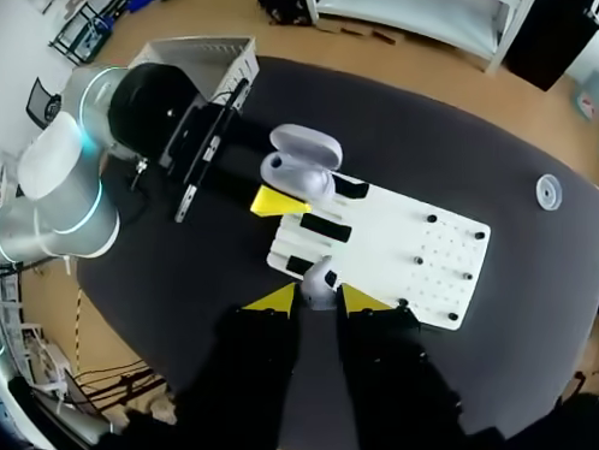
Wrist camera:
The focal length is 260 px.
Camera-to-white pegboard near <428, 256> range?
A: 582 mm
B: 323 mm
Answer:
B
